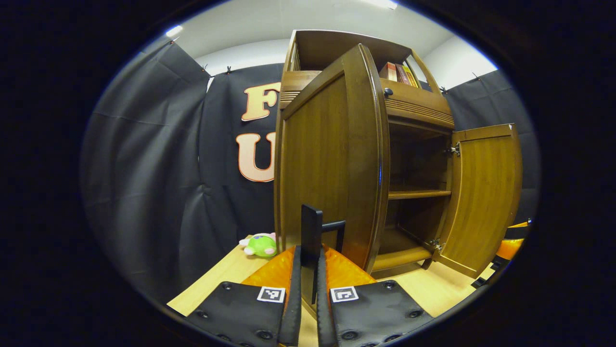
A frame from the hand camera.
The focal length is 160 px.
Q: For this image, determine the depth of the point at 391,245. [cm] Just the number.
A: 52.0
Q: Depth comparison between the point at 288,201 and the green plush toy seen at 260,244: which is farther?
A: green plush toy seen at 260,244
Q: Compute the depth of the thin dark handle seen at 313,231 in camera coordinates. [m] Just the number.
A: 0.117
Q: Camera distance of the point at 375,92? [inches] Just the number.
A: 4.6
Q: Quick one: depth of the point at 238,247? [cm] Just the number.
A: 62.9
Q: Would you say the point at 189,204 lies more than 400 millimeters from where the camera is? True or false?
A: true
